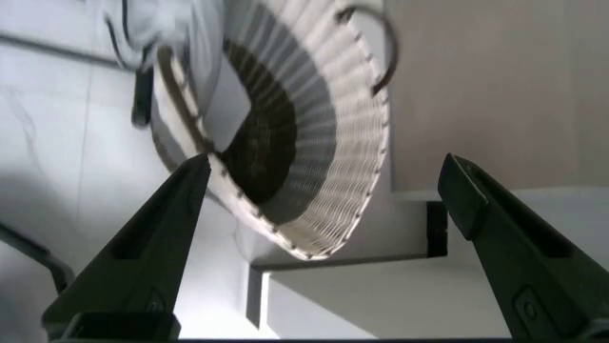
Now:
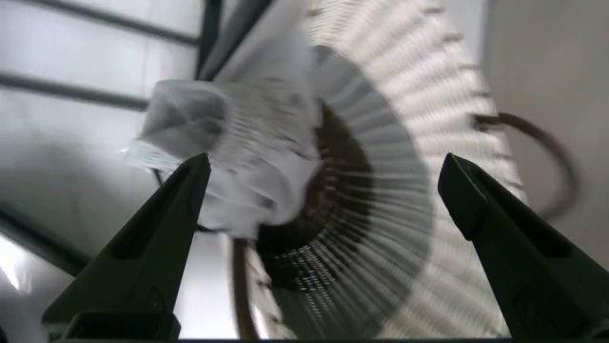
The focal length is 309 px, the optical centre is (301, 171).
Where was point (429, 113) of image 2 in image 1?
[313, 26]
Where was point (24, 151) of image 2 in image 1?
out of view
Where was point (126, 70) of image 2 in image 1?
[79, 31]
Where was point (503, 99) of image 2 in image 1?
[403, 69]
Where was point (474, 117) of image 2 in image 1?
[337, 16]
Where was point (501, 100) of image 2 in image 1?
[402, 70]
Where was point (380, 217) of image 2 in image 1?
[302, 140]
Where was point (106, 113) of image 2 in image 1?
[61, 65]
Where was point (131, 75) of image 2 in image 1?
[84, 36]
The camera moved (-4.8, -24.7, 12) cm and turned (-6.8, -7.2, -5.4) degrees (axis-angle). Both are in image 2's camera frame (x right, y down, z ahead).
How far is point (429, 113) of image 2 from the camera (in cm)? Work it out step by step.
In image 1: (313, 26)
Lens distortion: small
Without the rotation = (313, 26) rotated by (6.8, 7.2, 5.4) degrees = (371, -21)
Parallax in y = -21 − 113 = -134 px
Pixels from centre = -21 − 171 = -192 px
Depth = (focal length × move down − pixels from centre × move ahead) / parallax = (309 × (-24.7) − (-192) × 12) / (-134) = (-7632.3 − (-2304)) / (-134) = -5328.3 / (-134) = 39.8 cm
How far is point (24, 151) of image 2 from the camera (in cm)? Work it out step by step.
In image 1: out of view, so can't triangulate
Depth by eye ≈ 52.2 cm
